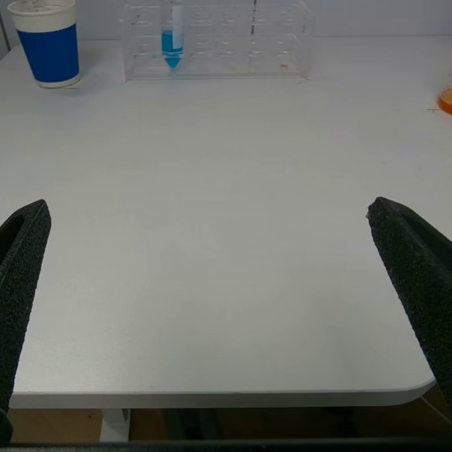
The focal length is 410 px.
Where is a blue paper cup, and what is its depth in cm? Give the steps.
Pixel: (50, 41)
Opposite edges: (21, 45), (77, 41)
Size in the image = sqrt((77 - 21)**2 + (45 - 41)**2) = 56 px
True size ~ 6.6 cm
Depth = focal length * true size / size in the image = 410 * 6.6 / 56 = 48.3 cm
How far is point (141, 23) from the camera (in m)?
0.531
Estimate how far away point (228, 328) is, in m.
0.248
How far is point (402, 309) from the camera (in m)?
0.254
